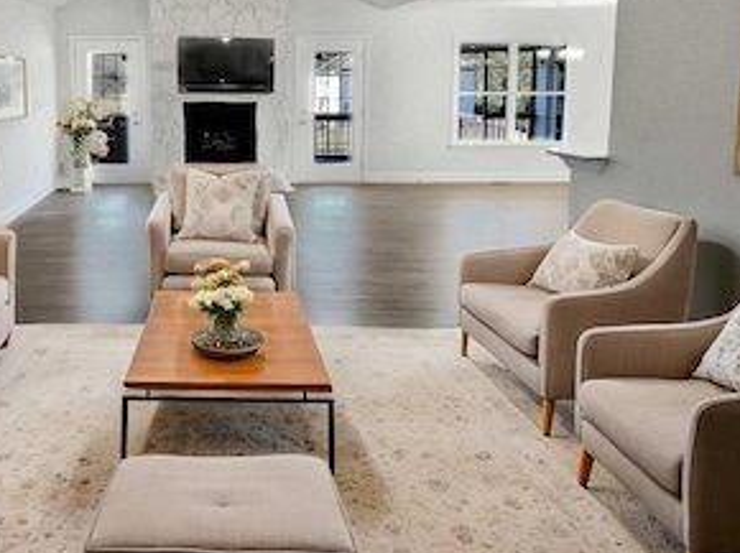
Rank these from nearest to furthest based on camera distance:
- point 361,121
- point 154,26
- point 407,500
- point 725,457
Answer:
point 725,457
point 407,500
point 154,26
point 361,121

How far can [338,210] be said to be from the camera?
26.9ft

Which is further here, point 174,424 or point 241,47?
point 241,47

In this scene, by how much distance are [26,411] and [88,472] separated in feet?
2.15

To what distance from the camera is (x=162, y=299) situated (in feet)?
11.9

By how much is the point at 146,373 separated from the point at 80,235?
4344 millimetres

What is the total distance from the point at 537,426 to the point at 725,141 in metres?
1.67

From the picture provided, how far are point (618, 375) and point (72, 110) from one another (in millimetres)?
7869

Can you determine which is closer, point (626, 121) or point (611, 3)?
point (626, 121)

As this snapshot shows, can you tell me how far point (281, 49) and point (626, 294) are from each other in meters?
6.65

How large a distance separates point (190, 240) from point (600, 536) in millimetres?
2818

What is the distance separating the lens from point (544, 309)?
336cm

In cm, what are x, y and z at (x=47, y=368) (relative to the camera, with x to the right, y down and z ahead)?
(-182, 51, 368)

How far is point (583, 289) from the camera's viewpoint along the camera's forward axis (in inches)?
147

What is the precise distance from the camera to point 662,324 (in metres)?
3.38

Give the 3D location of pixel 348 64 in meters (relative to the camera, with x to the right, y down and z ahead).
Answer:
(-0.34, -3.14, 9.73)

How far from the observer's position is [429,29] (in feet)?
32.3

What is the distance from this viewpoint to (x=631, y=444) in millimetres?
2681

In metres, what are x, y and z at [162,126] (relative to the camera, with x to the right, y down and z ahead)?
(-2.83, -2.04, 8.68)

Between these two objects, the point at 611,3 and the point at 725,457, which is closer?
the point at 725,457

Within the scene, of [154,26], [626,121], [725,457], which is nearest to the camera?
[725,457]

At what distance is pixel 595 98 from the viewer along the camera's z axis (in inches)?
410

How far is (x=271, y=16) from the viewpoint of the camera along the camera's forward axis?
8751 millimetres
